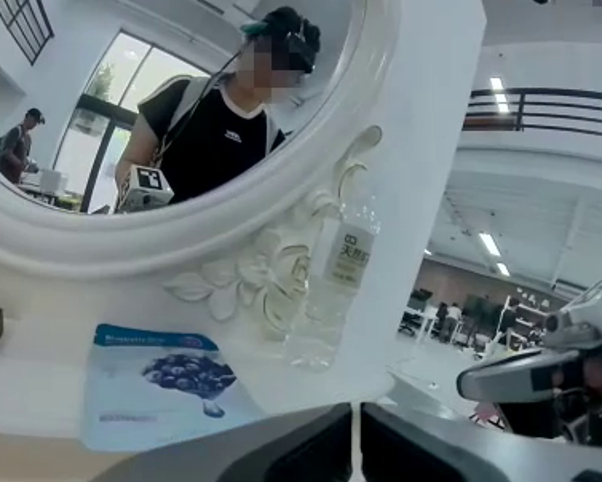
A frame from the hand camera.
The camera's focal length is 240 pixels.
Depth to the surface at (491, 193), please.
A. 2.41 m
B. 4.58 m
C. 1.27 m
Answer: A.
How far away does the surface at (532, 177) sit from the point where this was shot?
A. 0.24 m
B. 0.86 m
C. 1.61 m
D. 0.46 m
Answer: C.
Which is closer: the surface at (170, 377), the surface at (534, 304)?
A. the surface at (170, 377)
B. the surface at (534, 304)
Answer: A.
